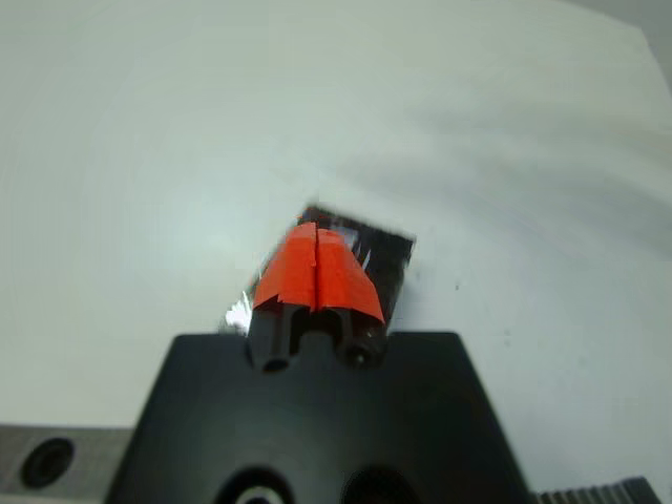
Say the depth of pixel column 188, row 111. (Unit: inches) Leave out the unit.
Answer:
9.6
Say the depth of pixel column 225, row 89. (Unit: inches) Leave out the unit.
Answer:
10.5
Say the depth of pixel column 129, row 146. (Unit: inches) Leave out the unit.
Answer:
8.5
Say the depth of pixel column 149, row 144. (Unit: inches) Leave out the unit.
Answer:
8.6
